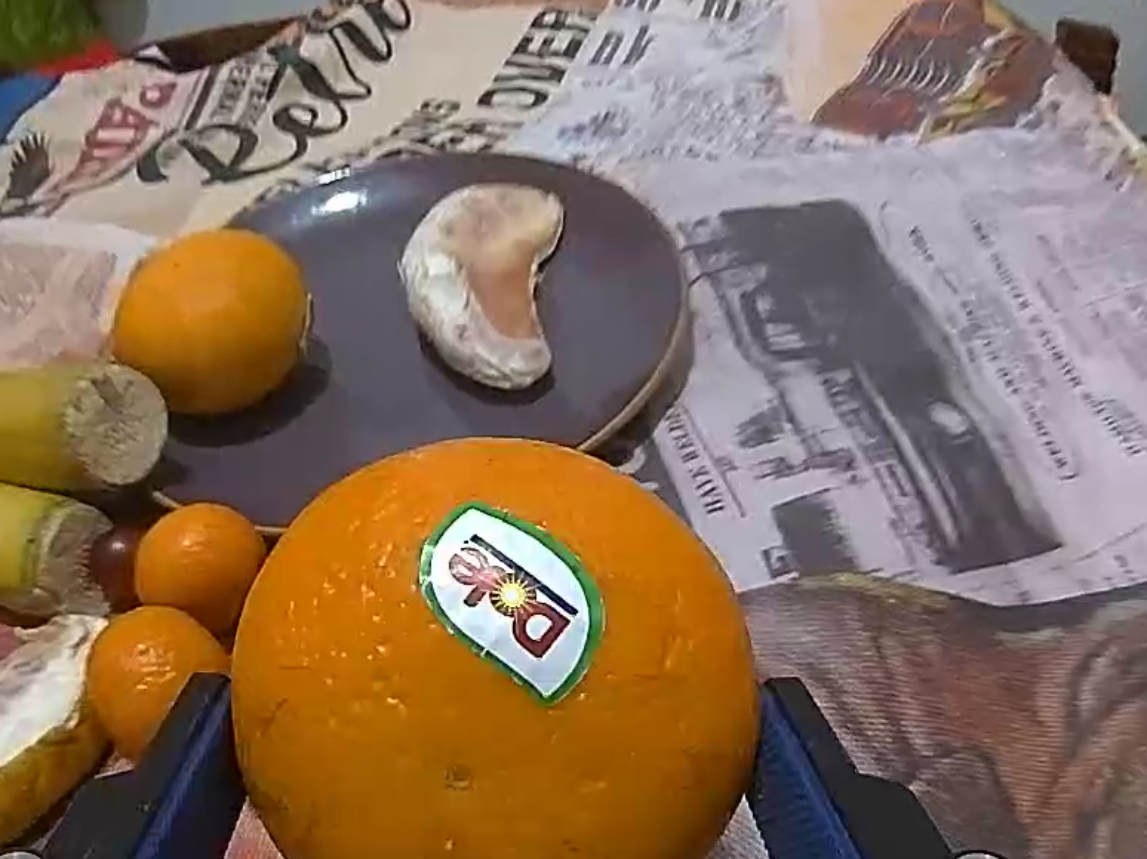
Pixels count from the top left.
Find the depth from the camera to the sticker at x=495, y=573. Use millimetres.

91 millimetres.

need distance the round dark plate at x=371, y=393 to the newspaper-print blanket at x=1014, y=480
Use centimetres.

19.7 centimetres.

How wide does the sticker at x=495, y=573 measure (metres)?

0.014 metres.

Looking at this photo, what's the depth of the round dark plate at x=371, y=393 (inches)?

11.2 inches.

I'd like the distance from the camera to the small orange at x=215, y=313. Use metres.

0.262 metres.

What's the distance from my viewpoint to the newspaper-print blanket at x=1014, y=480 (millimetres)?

236 millimetres.

